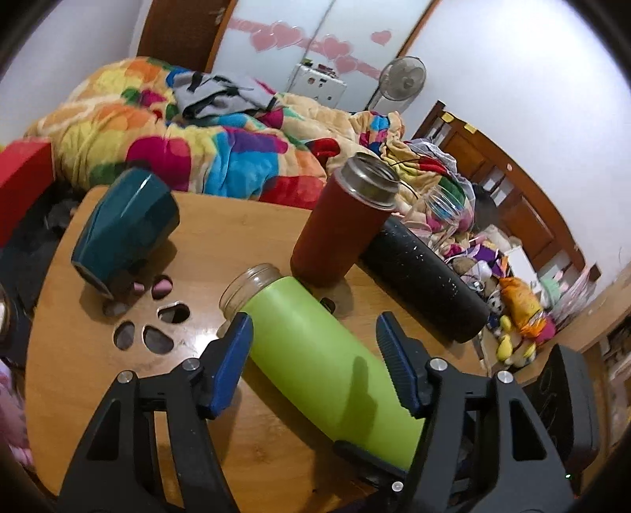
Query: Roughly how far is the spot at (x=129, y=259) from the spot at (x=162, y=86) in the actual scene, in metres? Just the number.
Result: 0.873
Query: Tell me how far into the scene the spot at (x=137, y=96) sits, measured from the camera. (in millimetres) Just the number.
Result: 493
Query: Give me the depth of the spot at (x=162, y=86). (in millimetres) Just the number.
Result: 583
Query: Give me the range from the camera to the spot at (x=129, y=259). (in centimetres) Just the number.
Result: 13.2
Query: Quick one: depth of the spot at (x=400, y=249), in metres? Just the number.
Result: 0.264
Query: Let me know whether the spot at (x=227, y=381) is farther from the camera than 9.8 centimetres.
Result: No.
